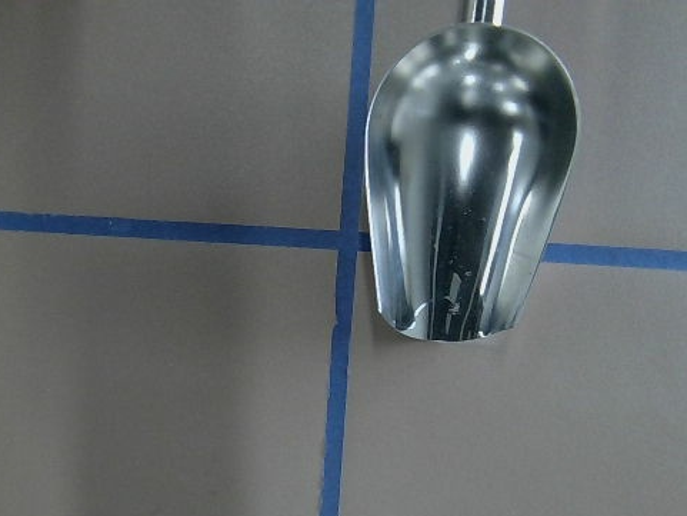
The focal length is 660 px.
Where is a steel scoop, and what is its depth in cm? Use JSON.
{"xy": [470, 186], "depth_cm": 30.8}
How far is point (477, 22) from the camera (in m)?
0.296
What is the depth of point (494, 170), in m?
0.304
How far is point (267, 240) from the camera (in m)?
0.347
